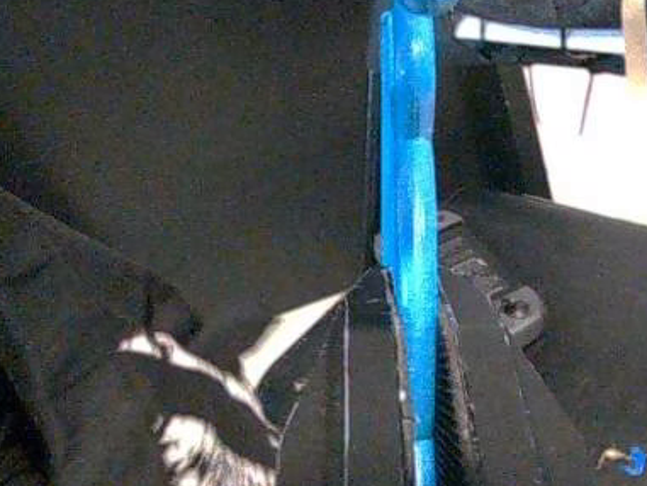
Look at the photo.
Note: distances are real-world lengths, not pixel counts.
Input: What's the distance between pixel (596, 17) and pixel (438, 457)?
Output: 0.453 m
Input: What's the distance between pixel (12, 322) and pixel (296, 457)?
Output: 0.254 m
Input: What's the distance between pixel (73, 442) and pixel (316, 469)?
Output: 0.275 m
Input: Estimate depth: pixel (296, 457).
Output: 0.074 m
